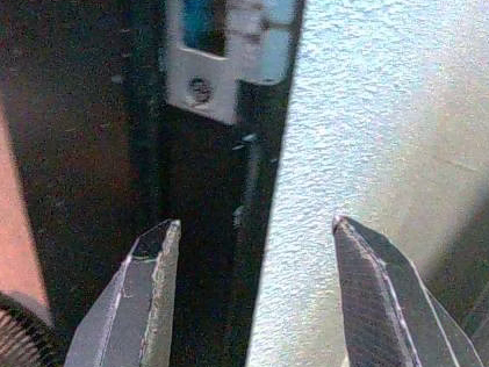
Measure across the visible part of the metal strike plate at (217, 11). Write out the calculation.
Actual size: about 3.6 cm
Edge pixels: (167, 11), (295, 11)
Apparent size = 295 - 167 = 128 px
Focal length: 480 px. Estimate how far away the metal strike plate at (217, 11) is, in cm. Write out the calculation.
Depth = focal length * actual size / apparent size = 480 * 3.6 / 128 = 13.5 cm
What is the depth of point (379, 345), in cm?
7.8
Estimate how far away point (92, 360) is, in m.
0.07
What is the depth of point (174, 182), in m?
0.17
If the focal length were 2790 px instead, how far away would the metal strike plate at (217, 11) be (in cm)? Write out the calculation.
Depth = focal length * actual size / apparent size = 2790 * 3.6 / 128 = 78.5 cm
